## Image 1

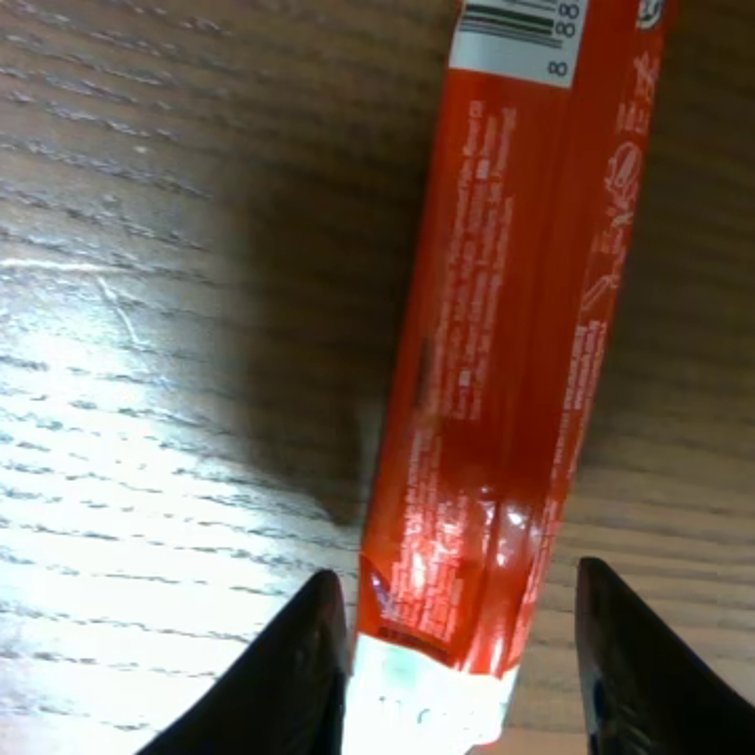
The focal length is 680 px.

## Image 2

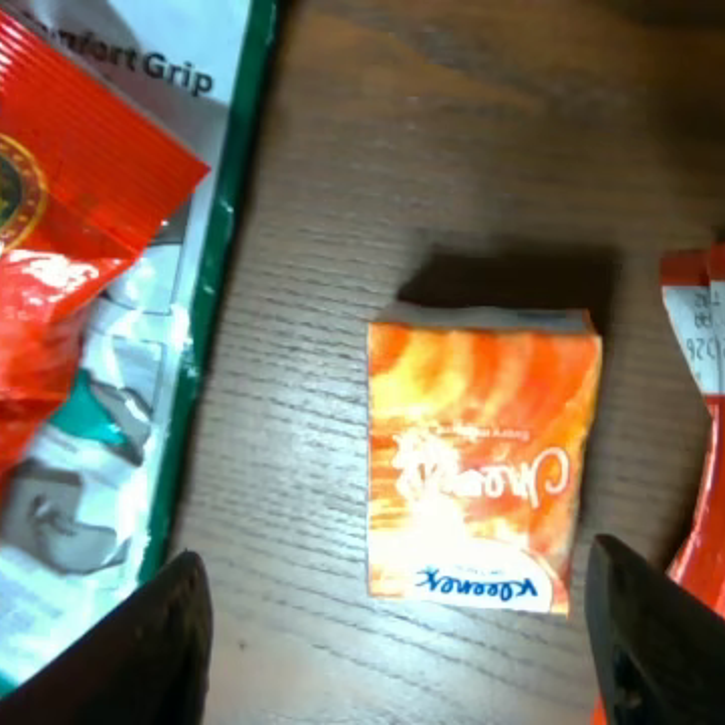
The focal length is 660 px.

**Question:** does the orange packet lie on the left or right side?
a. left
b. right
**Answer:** b.

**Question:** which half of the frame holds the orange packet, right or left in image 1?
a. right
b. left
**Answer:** a.

